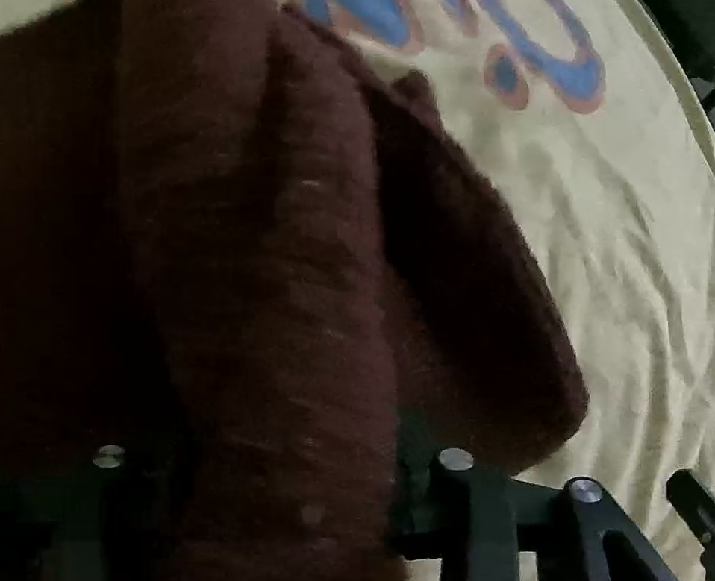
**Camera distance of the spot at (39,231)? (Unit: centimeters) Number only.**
13.2

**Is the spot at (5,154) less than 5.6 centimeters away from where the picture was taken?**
No.

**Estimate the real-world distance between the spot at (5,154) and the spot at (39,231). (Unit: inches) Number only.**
1.5

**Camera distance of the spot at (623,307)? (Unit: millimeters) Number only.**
247

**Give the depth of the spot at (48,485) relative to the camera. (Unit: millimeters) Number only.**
63

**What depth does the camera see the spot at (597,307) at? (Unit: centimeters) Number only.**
23.9

